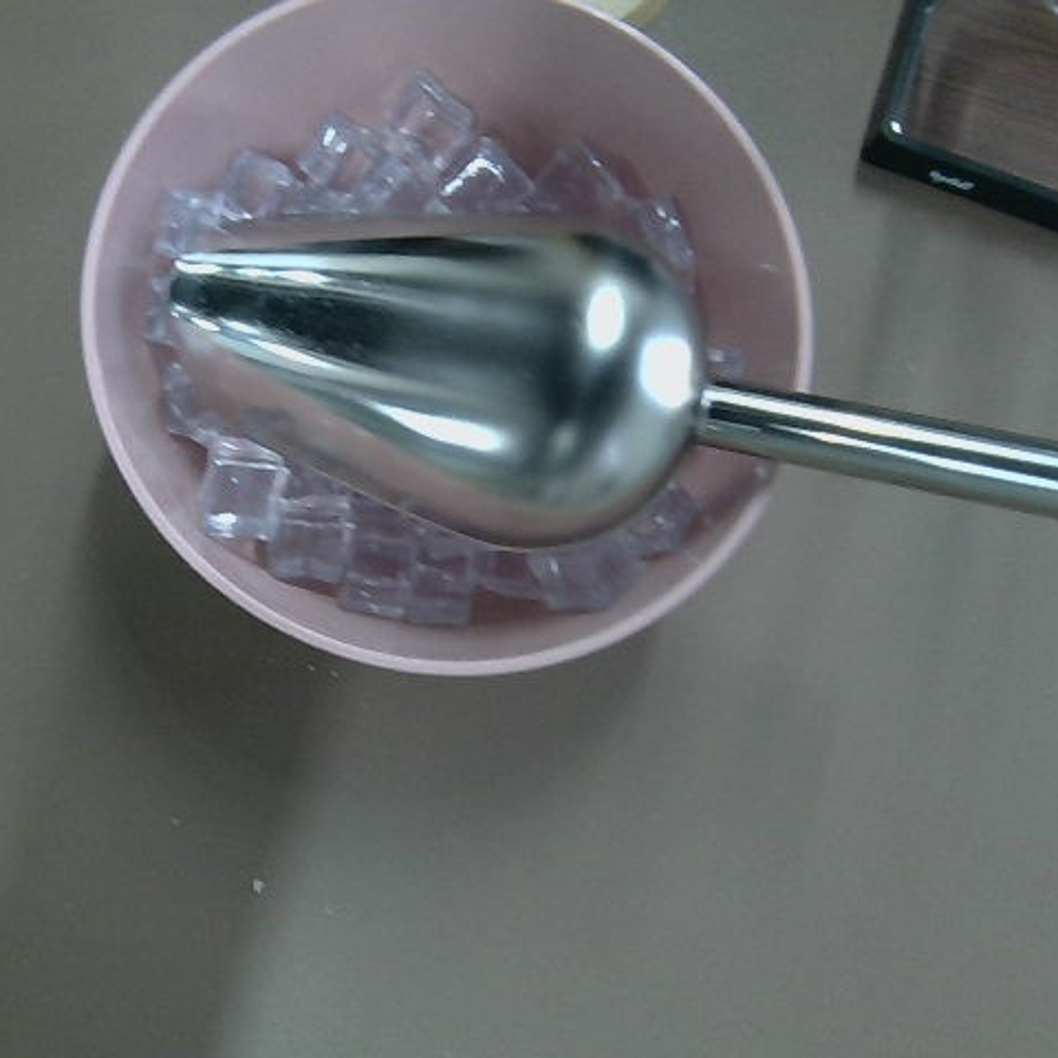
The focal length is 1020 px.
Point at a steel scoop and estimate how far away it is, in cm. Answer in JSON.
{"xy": [503, 384], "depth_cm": 25.8}
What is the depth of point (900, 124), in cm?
38.3
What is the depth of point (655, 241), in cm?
31.3
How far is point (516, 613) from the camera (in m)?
0.309
